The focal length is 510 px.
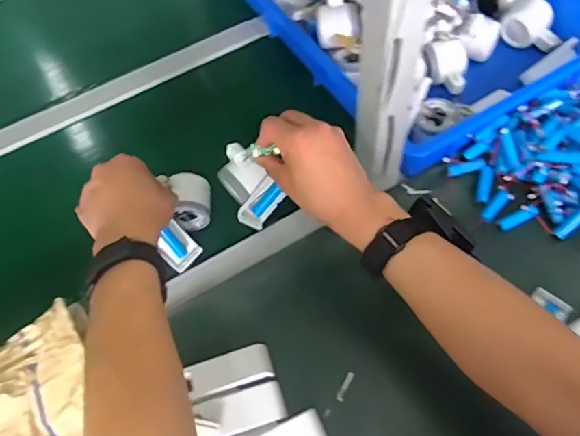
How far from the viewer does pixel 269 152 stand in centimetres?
54.0

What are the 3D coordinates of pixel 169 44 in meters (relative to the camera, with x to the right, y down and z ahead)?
(-0.276, -0.398, 1.187)

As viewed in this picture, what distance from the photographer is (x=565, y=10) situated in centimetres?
72.6

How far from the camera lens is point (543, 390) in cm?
39.0

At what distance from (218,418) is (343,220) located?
9.36 inches

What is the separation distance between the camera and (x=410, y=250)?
0.442 metres

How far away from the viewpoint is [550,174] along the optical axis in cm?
61.6

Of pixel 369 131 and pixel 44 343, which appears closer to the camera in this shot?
pixel 44 343

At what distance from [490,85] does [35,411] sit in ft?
2.380

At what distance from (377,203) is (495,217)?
0.235m

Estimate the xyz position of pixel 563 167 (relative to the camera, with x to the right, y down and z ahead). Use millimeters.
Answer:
(331, -61, 606)

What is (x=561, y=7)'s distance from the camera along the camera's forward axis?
732 mm

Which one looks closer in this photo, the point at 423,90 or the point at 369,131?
the point at 369,131

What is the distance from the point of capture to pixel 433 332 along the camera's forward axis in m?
0.446

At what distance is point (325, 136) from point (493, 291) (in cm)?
20.0

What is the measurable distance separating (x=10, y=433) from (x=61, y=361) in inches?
2.77

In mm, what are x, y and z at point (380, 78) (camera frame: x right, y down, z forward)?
(83, -128, 467)

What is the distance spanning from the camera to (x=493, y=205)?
2.071ft

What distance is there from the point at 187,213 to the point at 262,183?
4.46 inches

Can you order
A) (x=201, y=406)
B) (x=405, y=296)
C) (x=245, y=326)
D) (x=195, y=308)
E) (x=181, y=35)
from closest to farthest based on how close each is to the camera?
(x=405, y=296) < (x=201, y=406) < (x=195, y=308) < (x=245, y=326) < (x=181, y=35)

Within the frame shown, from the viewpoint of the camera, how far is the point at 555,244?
60.6 centimetres

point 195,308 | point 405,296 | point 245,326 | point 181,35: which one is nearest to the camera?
point 405,296

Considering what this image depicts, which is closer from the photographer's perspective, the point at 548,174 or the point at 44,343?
the point at 44,343
